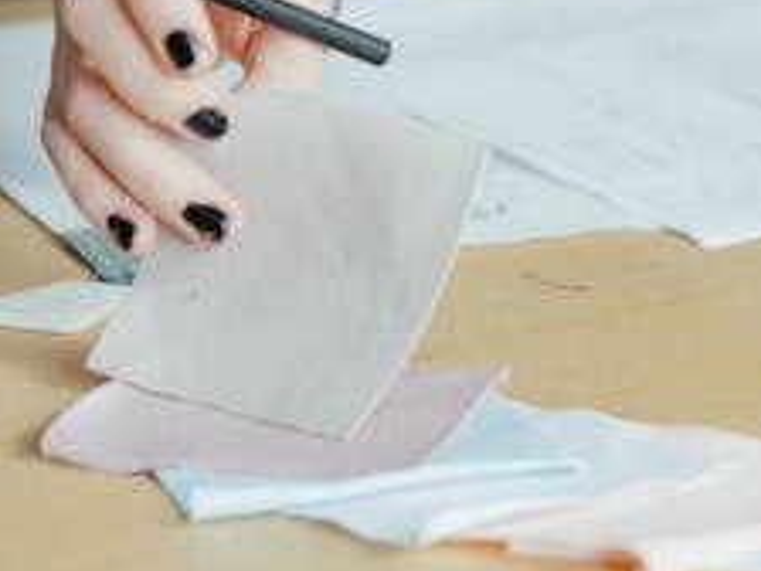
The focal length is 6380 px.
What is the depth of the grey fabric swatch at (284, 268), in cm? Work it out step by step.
Endpoints: (373, 101), (217, 413)
True size ~ 9.1 cm
Size in pixels = sqrt((373 - 217)**2 + (413 - 101)**2) = 349 px
Depth = focal length * true size / size in pixels = 6380 * 9.1 / 349 = 166.4 cm
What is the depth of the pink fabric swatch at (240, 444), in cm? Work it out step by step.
Endpoints: (40, 441), (464, 418)
True size ~ 10.9 cm
Size in pixels = sqrt((464 - 40)**2 + (441 - 418)**2) = 425 px
Depth = focal length * true size / size in pixels = 6380 * 10.9 / 425 = 163.6 cm
